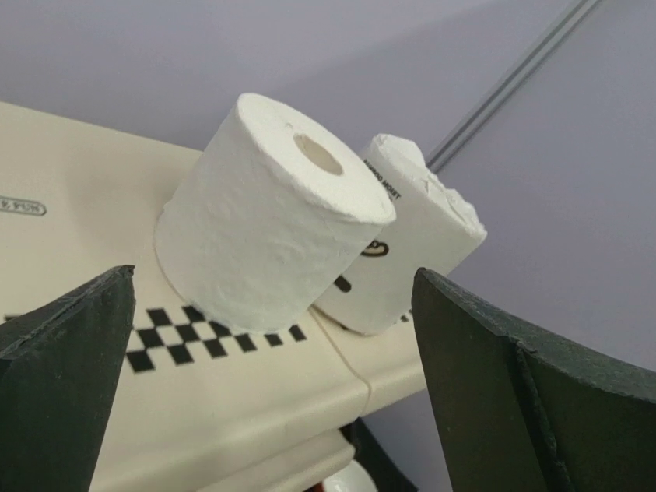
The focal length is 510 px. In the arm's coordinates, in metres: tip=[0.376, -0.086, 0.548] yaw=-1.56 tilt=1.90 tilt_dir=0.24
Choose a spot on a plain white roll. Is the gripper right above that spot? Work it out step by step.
Plain white roll: at (276, 212)
Where the gripper would land: (119, 465)
Gap right in the image ≈ 0.019 m
Gap up in the image ≈ 0.107 m
Image right, in the arm's axes = (cos(yaw), sin(yaw)) = (cos(-1.56), sin(-1.56)) = (0.011, -1.000)
Image up, in the arm's axes = (-sin(yaw), cos(yaw)) = (1.000, 0.011)
Move = gap right * image right + gap up * image up = 0.019 * (0.011, -1.000) + 0.107 * (1.000, 0.011) = (0.107, -0.018) m
New position = tip + move = (0.376, -0.086) + (0.107, -0.018) = (0.483, -0.104) m
Distance to move = sqrt(0.107^2 + (-0.018)^2) = 0.109 m
Lined up (within 0.02 m)? 0.109 >= 0.02, so no
